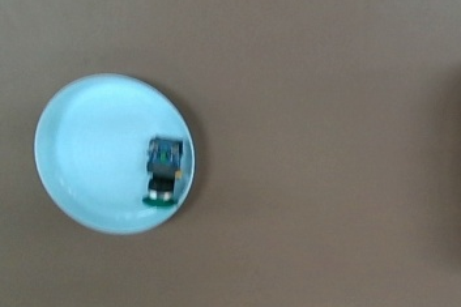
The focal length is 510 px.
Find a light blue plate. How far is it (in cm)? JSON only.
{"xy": [97, 124], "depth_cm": 58.3}
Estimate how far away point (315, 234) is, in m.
0.609
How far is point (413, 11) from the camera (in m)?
0.544
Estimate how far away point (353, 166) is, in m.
0.587
